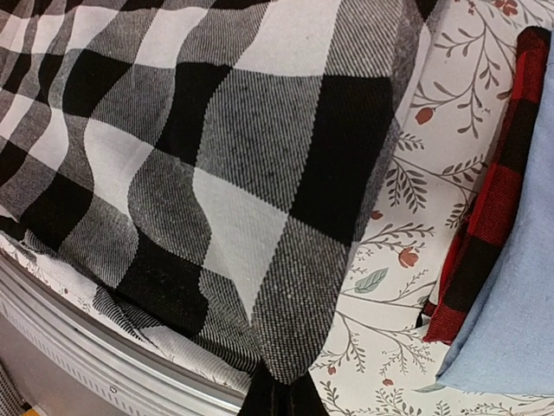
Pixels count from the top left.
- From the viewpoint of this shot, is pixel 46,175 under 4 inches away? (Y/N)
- N
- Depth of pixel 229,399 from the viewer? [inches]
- approximately 8.7 inches
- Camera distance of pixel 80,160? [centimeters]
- approximately 17.2 centimeters
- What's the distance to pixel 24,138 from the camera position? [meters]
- approximately 0.191 meters
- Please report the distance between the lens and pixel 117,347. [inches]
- approximately 9.5 inches
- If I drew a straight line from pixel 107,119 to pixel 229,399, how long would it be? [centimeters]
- approximately 24.2 centimeters
